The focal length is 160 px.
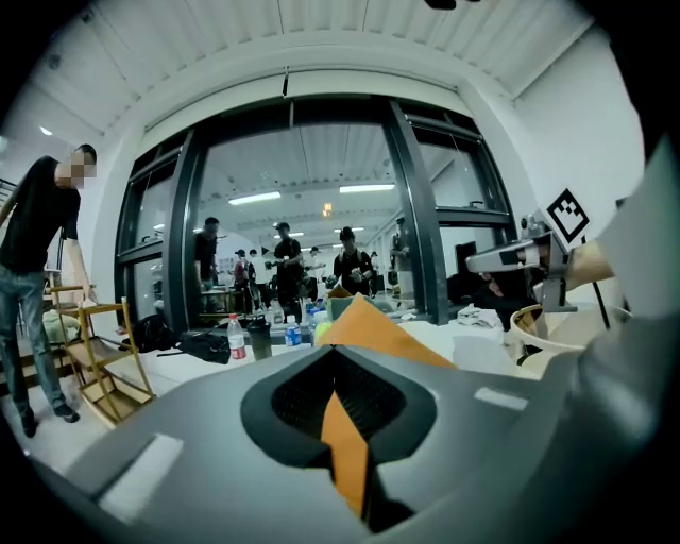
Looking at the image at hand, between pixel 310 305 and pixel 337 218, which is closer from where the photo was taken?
pixel 310 305

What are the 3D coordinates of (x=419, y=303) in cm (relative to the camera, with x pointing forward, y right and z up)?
(103.4, 56.3, -22.9)

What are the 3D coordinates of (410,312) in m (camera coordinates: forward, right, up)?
(1.038, 0.503, -0.295)

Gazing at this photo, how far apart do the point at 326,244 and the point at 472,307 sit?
457.5cm

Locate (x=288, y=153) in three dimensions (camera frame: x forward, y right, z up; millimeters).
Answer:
(2354, -854, 2022)

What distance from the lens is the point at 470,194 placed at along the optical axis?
1.290 meters

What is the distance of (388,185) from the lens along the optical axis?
3131mm

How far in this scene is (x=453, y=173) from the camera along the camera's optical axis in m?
2.567

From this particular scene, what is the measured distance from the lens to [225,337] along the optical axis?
2.447 feet

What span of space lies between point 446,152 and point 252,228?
541.3cm

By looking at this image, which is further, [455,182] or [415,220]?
[455,182]

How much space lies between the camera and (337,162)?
2.756 m

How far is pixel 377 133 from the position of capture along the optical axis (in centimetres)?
210.0

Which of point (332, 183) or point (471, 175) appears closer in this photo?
point (471, 175)

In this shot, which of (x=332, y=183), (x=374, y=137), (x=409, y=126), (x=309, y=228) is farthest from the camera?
(x=309, y=228)

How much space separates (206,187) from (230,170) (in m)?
0.819

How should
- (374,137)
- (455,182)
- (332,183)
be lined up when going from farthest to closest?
(332,183) > (455,182) > (374,137)

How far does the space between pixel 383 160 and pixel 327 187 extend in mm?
1318

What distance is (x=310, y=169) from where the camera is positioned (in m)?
2.889

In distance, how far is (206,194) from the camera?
285.9cm

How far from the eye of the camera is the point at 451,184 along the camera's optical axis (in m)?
2.709

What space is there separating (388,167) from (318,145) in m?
1.561

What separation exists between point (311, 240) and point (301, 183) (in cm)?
202.2
